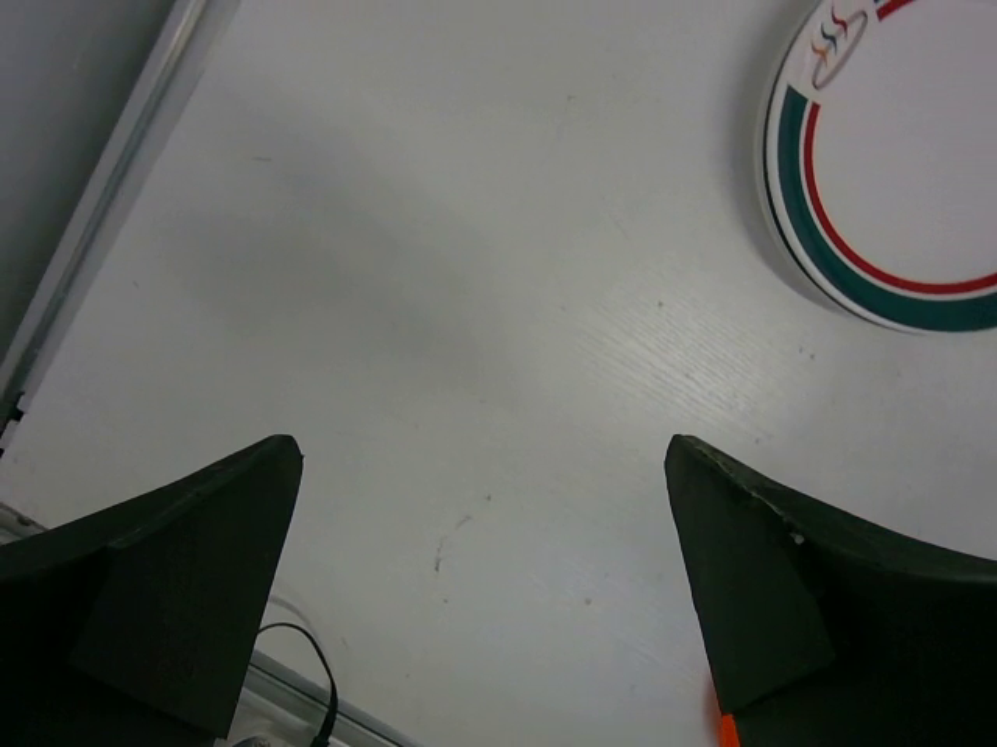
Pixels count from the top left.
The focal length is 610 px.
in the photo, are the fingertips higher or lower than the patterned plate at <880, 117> In the photo, the fingertips appear lower than the patterned plate at <880, 117>.
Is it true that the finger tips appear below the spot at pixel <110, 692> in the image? No.
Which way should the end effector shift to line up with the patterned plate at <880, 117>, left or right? Right!
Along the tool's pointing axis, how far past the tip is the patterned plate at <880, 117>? 9 in ahead.
